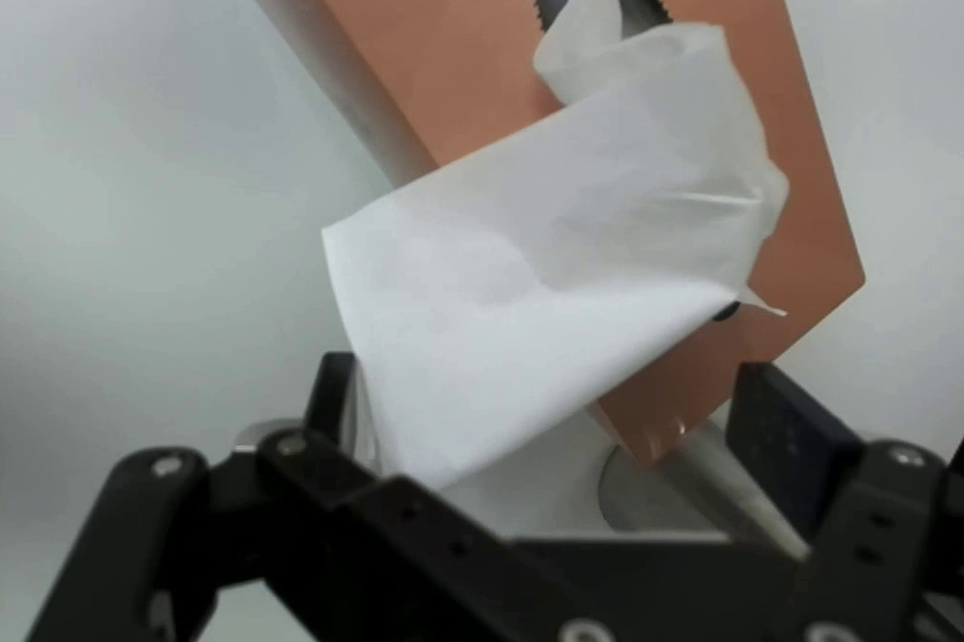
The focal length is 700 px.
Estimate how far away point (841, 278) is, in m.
0.27
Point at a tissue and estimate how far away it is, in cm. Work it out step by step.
Position in the image: (544, 242)
Edges: (342, 319), (754, 108)
Apparent span = √((754 - 342)² + (319 - 108)²) = 463 px
Real span ≈ 9.4 cm
Depth = focal length × real span / apparent span = 700 × 9.4 / 463 = 14.2 cm
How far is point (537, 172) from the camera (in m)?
0.14
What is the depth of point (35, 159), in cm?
26.5
